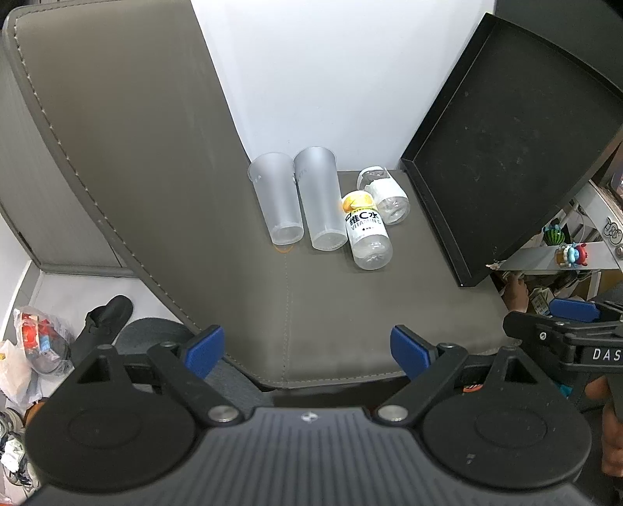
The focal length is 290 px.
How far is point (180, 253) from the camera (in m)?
0.21
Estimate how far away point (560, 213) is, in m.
0.33
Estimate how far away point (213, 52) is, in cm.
38.1
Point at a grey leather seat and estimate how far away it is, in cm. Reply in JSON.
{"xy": [351, 311], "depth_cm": 39.4}
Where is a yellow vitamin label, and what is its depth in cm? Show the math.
Position in the image: (366, 230)
Edge pixels: (345, 219), (378, 212)
Span in the image = √((378 - 345)² + (219 - 212)²) = 34 px
Real span ≈ 5.2 cm
Distance = focal length × real span / span in the image = 290 × 5.2 / 34 = 44.4 cm
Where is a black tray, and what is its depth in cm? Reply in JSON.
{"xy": [506, 156], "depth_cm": 37.1}
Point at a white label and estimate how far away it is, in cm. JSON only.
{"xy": [386, 195], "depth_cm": 46.8}
